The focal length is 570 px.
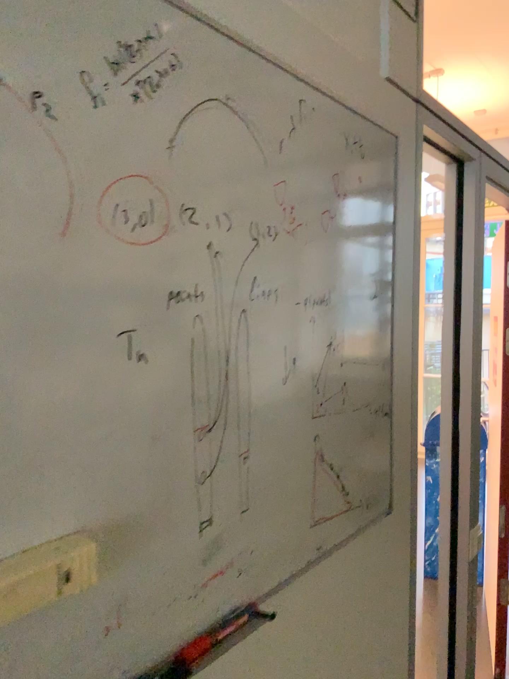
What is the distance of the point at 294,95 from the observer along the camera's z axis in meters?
0.83

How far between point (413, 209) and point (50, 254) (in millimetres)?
865

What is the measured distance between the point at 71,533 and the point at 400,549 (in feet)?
2.91

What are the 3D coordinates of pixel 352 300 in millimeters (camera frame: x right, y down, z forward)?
(173, -56, 987)

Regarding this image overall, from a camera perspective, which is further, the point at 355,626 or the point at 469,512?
the point at 469,512

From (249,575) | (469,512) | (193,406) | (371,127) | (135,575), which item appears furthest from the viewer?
(469,512)

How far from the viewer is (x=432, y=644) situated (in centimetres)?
168

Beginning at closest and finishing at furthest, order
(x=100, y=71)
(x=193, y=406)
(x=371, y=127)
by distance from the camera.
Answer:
(x=100, y=71)
(x=193, y=406)
(x=371, y=127)

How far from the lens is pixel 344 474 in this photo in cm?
99

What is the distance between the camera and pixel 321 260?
2.94 ft

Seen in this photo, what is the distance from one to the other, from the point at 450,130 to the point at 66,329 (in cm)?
127

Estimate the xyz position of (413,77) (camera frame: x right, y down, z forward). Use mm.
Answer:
(374, -596, 1320)

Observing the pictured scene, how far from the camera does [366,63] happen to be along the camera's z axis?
1.06 m

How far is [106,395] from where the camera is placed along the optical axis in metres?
0.57

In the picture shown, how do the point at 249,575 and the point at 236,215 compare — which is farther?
the point at 249,575

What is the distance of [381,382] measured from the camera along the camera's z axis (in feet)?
3.57

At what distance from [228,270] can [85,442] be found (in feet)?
0.92

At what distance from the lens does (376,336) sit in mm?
1064

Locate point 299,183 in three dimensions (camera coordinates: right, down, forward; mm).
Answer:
(69, -222, 842)

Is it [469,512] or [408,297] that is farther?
[469,512]

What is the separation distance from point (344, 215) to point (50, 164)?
57 centimetres

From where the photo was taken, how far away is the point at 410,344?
1.22 meters

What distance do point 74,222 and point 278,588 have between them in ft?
1.96
